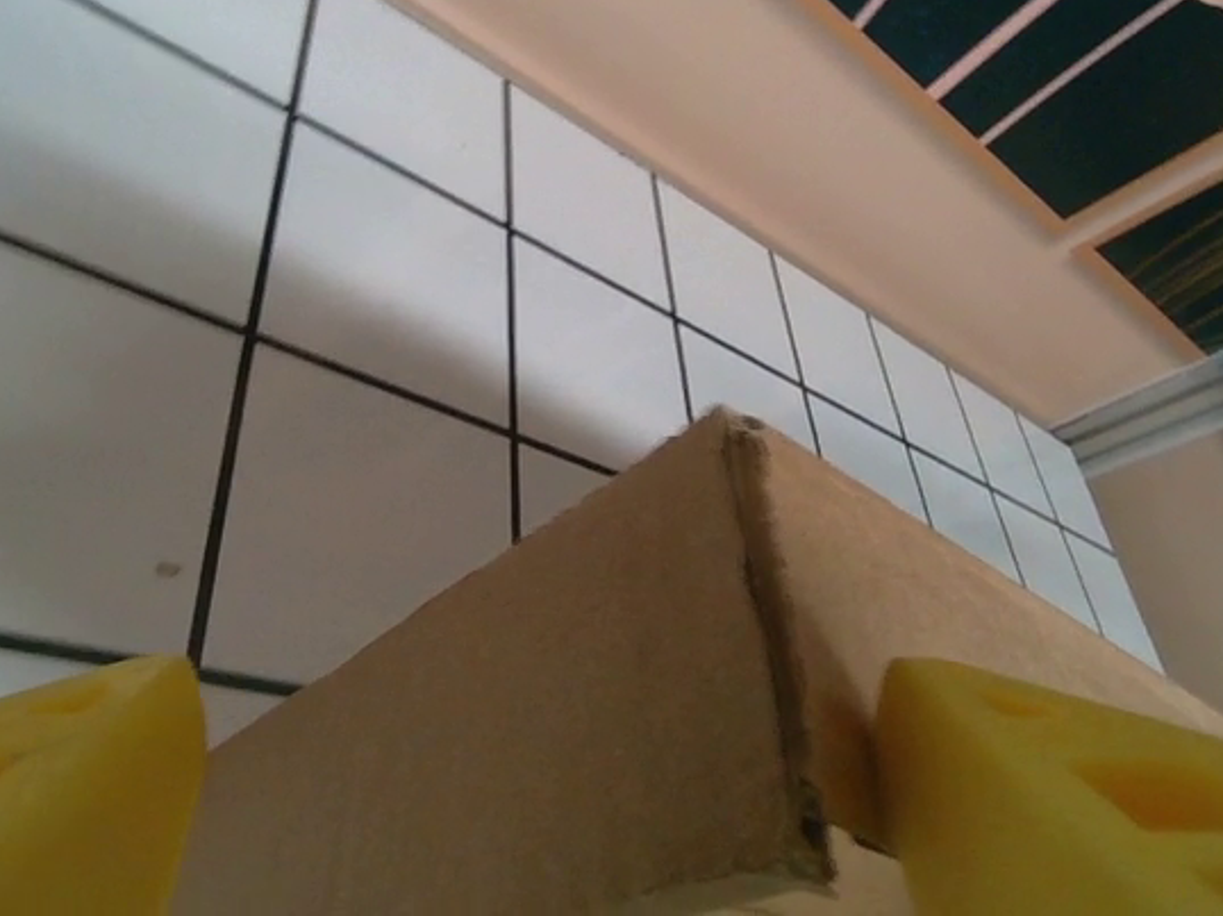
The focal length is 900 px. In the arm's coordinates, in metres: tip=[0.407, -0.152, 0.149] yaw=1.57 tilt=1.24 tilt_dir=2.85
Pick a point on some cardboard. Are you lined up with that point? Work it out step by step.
Cardboard: at (621, 721)
Where the gripper would land if lowered vertically: (84, 881)
Error right in the picture ≈ 0.011 m
Error up in the picture ≈ 0.000 m
Picture right, in the arm's axes = (cos(yaw), sin(yaw)) = (cos(1.57), sin(1.57)) = (0.001, 1.000)
Picture up, in the arm's axes = (-sin(yaw), cos(yaw)) = (-1.000, 0.001)
Move = error right × picture right + error up × picture up = 0.011 × (0.001, 1.000) + 0.000 × (-1.000, 0.001) = (0.000, 0.011) m
Goal = tip + move = (0.407, -0.152) + (0.000, 0.011) = (0.407, -0.141) m
Distance to move = √(0.000² + 0.011²) = 0.011 m
Lined up (within 0.02 m)? 0.011 < 0.02, so yes
